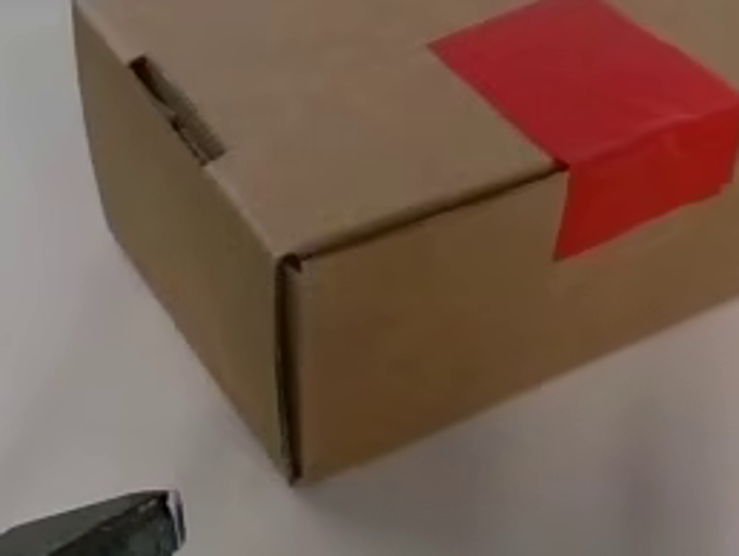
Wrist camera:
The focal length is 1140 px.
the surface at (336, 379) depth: 8 inches
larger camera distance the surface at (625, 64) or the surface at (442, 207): the surface at (625, 64)
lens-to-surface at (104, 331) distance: 10 inches
